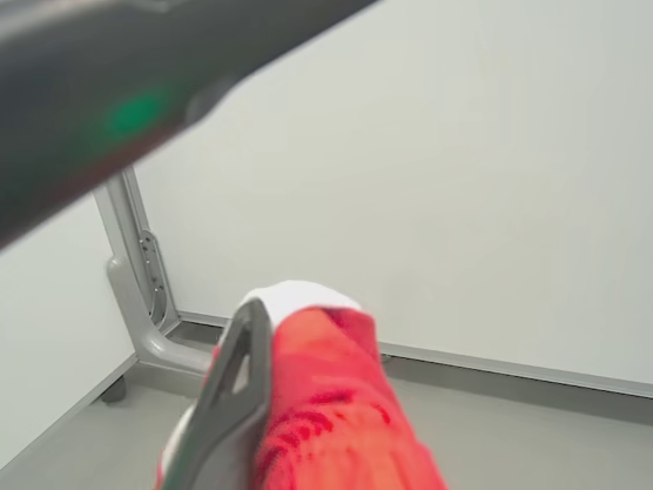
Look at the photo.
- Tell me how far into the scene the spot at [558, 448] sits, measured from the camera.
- 752mm
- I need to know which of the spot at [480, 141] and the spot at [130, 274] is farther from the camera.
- the spot at [130, 274]
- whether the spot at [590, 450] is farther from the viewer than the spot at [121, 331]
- no
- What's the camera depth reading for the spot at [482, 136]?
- 688mm
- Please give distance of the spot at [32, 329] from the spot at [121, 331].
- 168mm
